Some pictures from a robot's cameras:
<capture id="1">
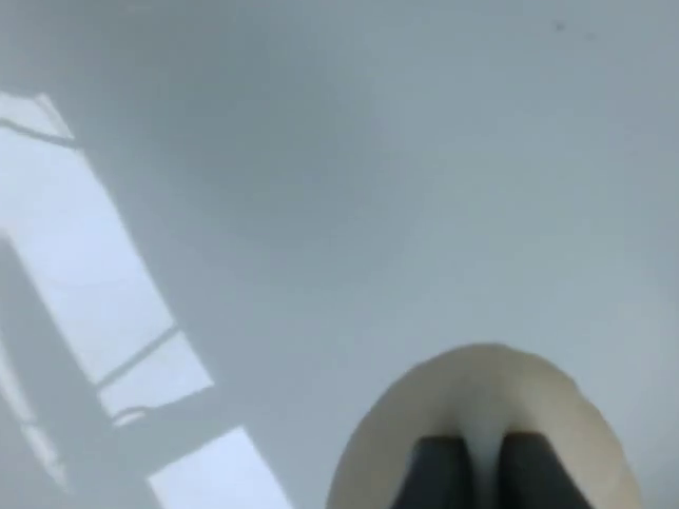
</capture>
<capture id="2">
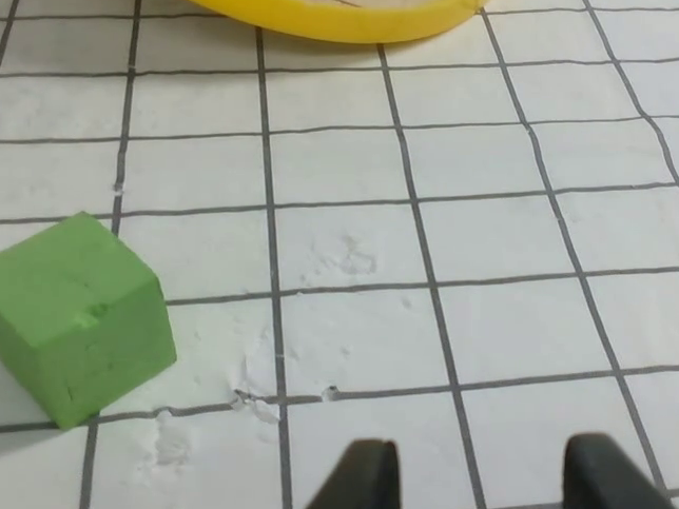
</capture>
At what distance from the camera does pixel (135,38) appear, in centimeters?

Roughly 38.5cm from the viewpoint.

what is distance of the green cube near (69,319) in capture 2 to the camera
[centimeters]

That's 23.6cm.

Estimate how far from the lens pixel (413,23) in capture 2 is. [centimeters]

Depth: 37.4cm.

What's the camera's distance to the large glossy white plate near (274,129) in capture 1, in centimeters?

24.0cm from the camera.

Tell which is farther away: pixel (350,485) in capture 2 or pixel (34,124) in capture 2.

Probably pixel (34,124) in capture 2.

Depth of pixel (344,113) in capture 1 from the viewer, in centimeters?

Approximately 23.3cm.

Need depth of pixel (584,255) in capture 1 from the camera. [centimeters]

It's about 21.1cm away.

